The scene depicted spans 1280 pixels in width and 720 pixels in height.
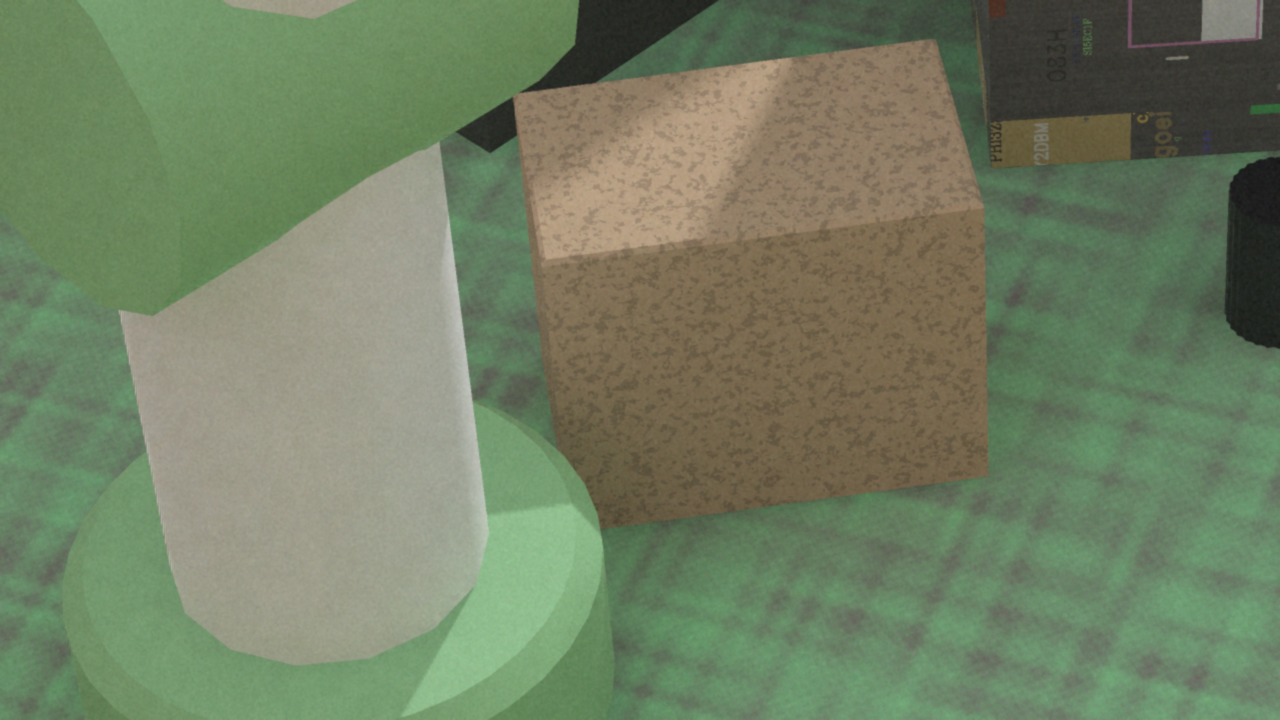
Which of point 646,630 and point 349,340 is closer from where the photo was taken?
point 349,340

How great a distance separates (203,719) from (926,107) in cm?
16.0

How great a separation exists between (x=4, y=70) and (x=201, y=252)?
0.130 feet

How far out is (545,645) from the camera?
2.197ft

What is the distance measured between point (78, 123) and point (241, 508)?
3.32 inches

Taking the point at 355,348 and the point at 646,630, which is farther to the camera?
the point at 646,630

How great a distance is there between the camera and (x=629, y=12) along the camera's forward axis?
32.36 inches

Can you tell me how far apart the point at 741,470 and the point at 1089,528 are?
60 mm

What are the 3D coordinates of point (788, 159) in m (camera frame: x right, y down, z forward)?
(0.024, -0.033, 0.707)

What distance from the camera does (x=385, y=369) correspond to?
0.633 metres

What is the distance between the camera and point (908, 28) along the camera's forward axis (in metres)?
0.830

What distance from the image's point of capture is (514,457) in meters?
0.699

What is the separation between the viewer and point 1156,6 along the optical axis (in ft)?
2.532

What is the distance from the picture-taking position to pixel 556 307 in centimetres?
69.9

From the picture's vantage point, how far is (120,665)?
670 mm

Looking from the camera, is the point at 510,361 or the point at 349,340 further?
the point at 510,361

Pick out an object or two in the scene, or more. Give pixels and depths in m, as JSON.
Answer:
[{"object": "box", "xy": [758, 282], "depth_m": 0.701}]

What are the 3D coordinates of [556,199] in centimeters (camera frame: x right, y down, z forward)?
(-1.4, -2.6, 70.3)
